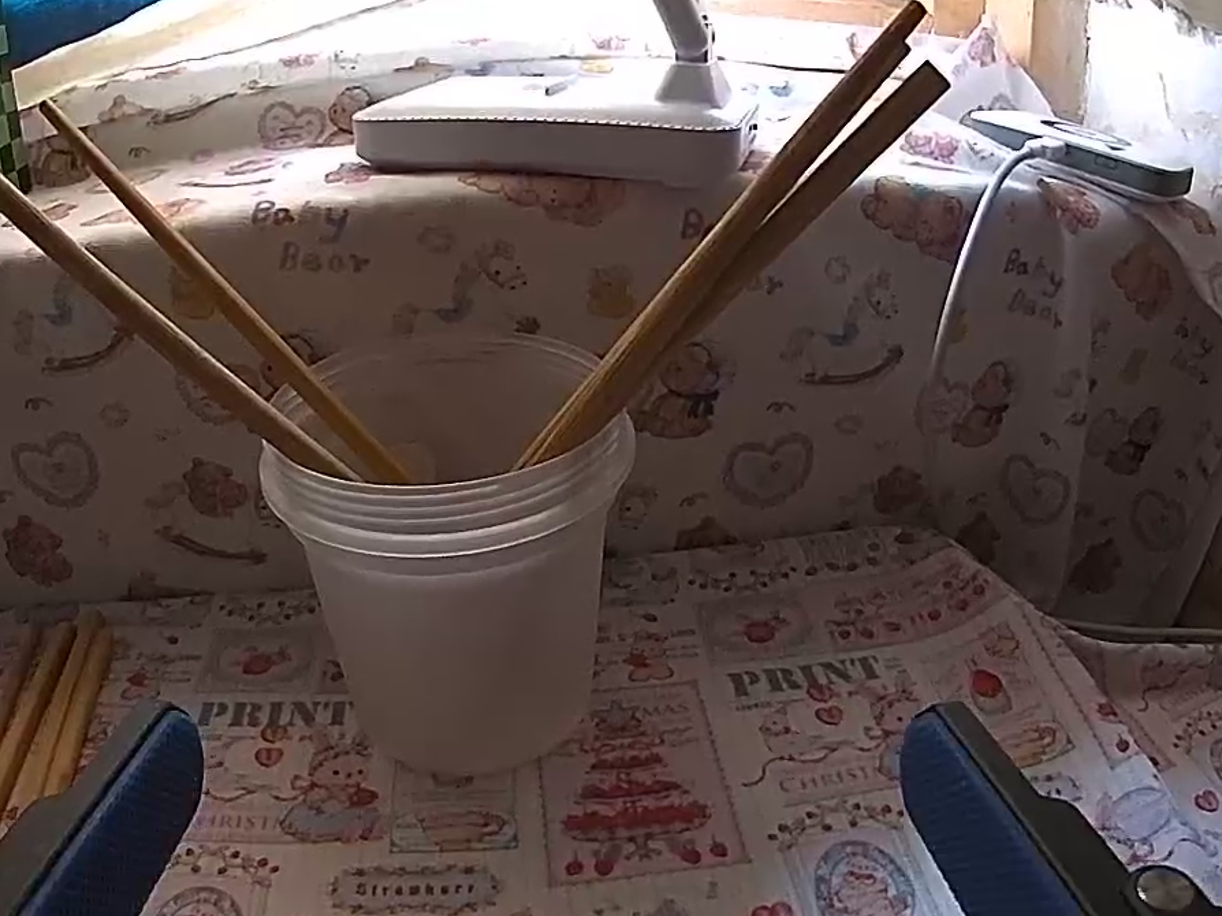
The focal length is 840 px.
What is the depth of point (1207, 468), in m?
0.30
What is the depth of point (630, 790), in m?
0.23
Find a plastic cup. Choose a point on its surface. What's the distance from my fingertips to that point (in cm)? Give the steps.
Where the fingertips would meet: pixel (561, 695), depth ≈ 12.9 cm
Plastic cup: pixel (458, 594), depth ≈ 19.3 cm
Forward = object depth − fingertip depth = 19.3 − 12.9 = 6.4 cm
Right of the fingertips ≈ -2.3 cm
Down from the fingertips ≈ -0.6 cm
Straight-line distance = √(forward² + right² + down²) = √(6.4² + (-2.3)² + (-0.6)²) = 6.8 cm
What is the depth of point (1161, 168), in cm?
24.7
